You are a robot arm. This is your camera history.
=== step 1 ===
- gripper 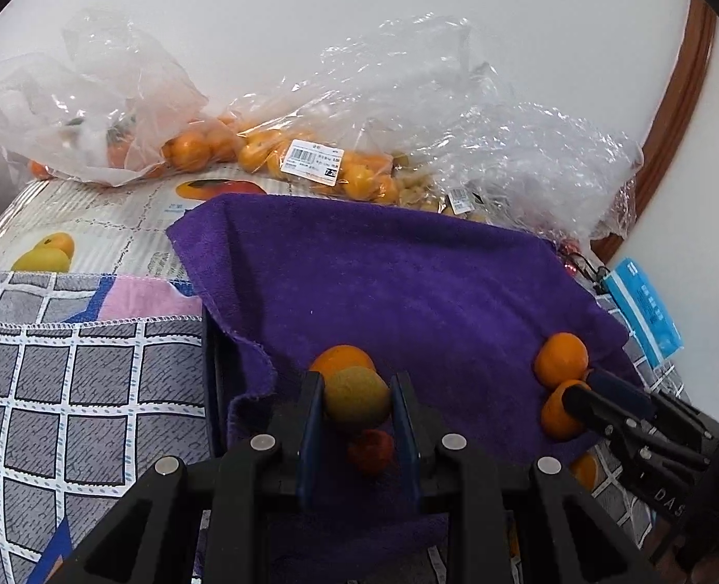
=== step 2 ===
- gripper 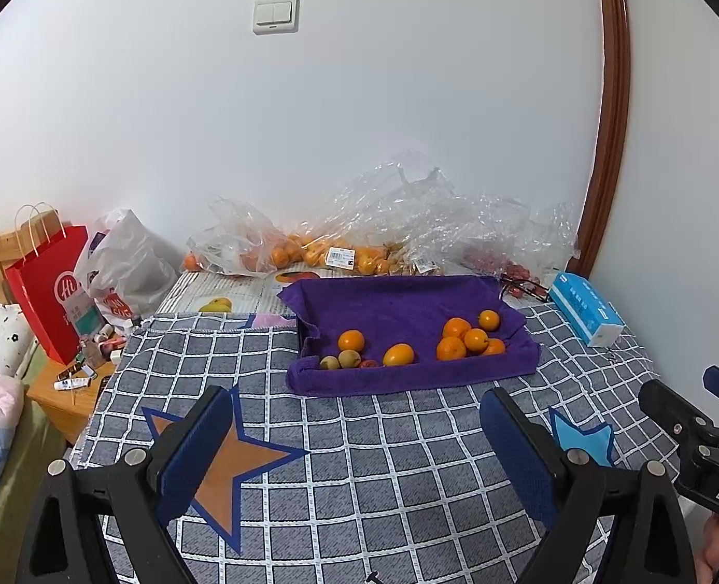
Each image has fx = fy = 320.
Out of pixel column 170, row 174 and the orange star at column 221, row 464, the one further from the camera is pixel column 170, row 174.
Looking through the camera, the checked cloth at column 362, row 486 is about 10.3 in away.
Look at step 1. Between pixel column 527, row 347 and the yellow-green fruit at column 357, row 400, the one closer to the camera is the yellow-green fruit at column 357, row 400.
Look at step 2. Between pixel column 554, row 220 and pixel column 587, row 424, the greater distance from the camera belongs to pixel column 554, row 220.
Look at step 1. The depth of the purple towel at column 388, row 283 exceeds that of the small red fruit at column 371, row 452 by 4.3 in.
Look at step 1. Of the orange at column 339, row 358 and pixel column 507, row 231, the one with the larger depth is pixel column 507, row 231.
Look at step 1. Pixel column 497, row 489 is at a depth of 2.2 in.
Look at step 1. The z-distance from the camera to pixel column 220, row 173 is 10.9 in.
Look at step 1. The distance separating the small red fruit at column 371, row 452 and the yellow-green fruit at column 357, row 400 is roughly 1.1 in.
